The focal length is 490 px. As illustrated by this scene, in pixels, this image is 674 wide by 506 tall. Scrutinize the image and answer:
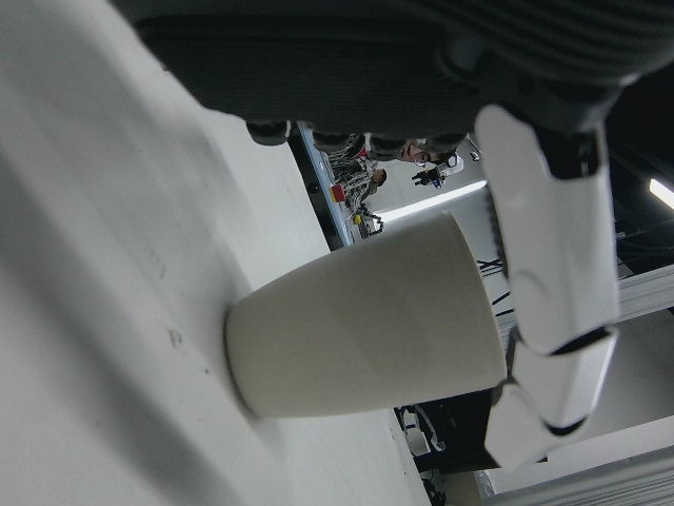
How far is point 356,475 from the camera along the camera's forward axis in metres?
0.384

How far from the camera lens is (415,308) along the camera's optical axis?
0.567ft

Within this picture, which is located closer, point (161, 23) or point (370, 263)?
point (161, 23)

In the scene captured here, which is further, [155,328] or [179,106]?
[179,106]

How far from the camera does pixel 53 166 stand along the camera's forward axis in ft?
0.425

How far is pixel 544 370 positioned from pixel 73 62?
6.39 inches

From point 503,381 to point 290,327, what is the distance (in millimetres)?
98

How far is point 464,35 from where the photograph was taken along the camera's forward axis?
0.063 metres

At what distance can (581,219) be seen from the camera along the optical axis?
0.255 feet

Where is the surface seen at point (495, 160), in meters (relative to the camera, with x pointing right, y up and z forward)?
(0.026, 0.015, 0.080)

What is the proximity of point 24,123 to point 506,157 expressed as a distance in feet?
0.384

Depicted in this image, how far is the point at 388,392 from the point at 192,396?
7.2 cm

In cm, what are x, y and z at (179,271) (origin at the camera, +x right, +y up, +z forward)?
(-6.0, -0.8, 18.5)

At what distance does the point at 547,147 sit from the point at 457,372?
120 millimetres

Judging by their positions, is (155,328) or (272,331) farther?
(272,331)

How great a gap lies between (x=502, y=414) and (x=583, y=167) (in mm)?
63

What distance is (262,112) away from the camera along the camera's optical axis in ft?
0.297

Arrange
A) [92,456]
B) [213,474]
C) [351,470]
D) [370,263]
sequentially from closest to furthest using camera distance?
[92,456]
[213,474]
[370,263]
[351,470]

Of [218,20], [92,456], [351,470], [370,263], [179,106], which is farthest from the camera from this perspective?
[351,470]

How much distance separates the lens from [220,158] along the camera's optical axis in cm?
28.6

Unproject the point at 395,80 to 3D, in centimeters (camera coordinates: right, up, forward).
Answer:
(1.0, 2.9, 8.2)

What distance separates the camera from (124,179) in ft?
0.542

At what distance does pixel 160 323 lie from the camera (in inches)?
6.28
